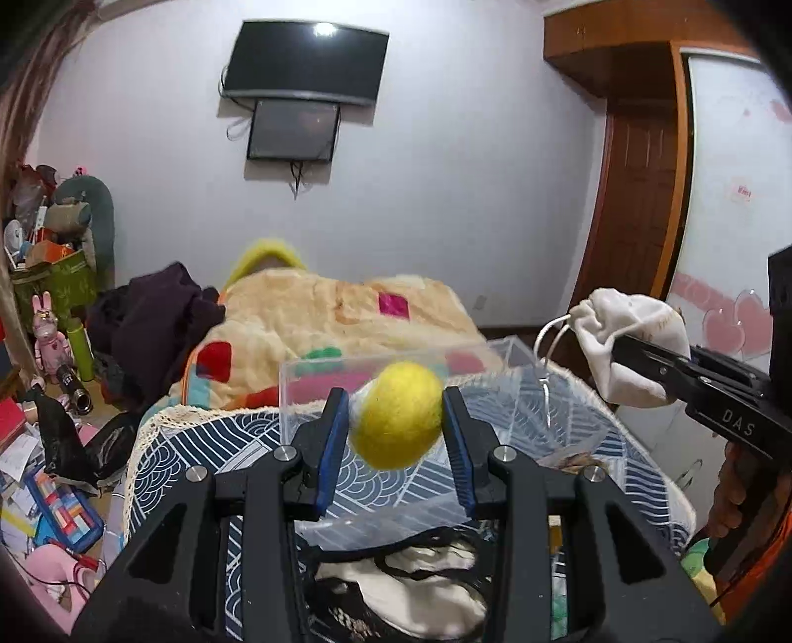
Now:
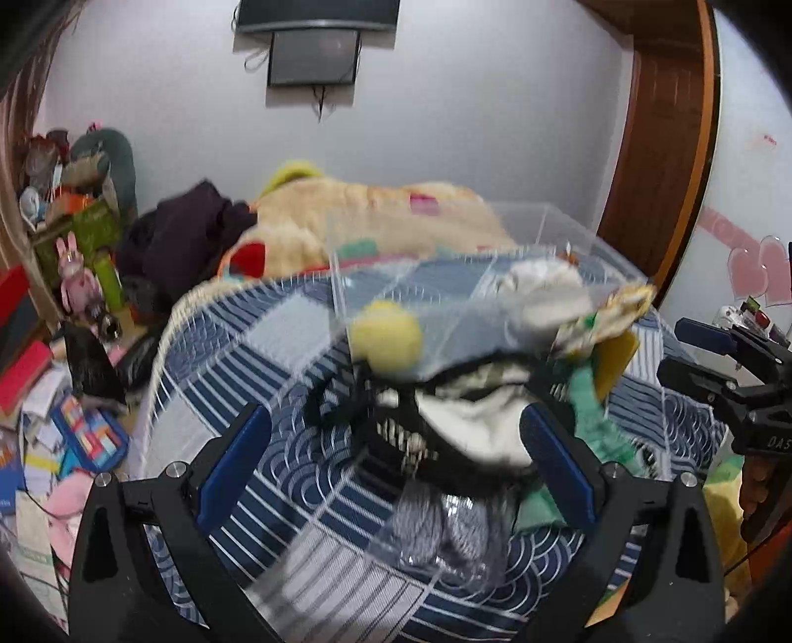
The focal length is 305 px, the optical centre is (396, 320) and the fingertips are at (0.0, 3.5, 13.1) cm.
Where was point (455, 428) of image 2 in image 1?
[396, 610]
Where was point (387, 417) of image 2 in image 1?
[336, 607]
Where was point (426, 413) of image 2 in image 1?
[370, 600]
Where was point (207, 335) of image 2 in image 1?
[171, 467]
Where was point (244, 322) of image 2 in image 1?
[206, 458]
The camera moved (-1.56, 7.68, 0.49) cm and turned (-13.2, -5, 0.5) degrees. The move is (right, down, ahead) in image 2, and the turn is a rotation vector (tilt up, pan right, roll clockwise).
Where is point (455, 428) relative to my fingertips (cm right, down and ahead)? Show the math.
Same point in image 1: (396, 610)
Lens distortion: too large to triangulate
Depth by eye ≈ 13.7 cm
Right of the camera ≈ 2.8 cm
Down from the camera ≈ 5.2 cm
From the fingertips = (right, down, depth) - fingertips = (2.8, 5.2, 13.7) - (0.0, 3.5, 13.1) = (2.8, 1.7, 0.6) cm
Would the fingertips close on that exact spot? maybe
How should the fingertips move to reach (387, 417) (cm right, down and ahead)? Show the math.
Same point in image 1: (336, 607)
Lens distortion: too large to triangulate
Depth by eye ≈ 13.7 cm
Right of the camera = (x - centre x) * depth / focal length = (387 - 396) * 13.7 / 305 = -0.4 cm
Down from the camera = (y - centre y) * depth / focal length = (417 - 320) * 13.7 / 305 = 4.4 cm
From the fingertips = (right, down, depth) - fingertips = (-0.4, 4.4, 13.7) - (0.0, 3.5, 13.1) = (-0.4, 0.9, 0.6) cm
Would the fingertips close on that exact spot? maybe
